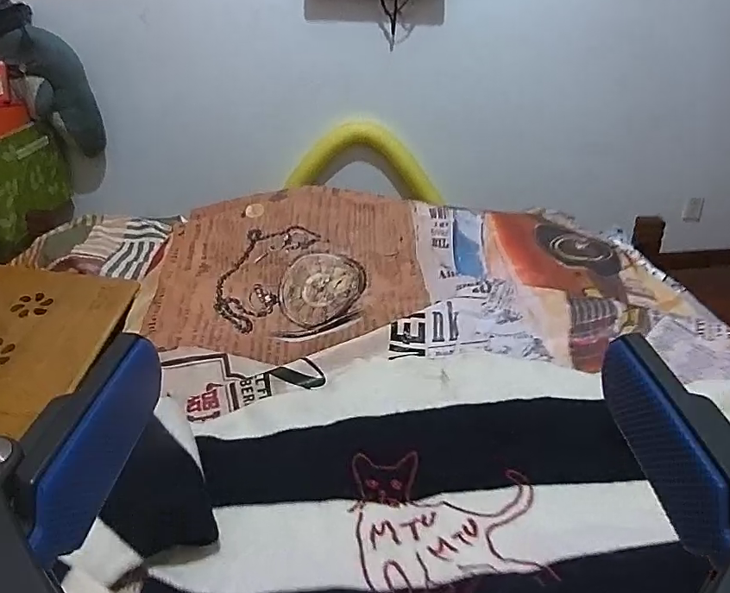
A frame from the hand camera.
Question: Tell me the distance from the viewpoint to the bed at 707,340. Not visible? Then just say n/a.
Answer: roughly 50.1 cm

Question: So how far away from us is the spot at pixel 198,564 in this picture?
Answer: roughly 35.4 cm

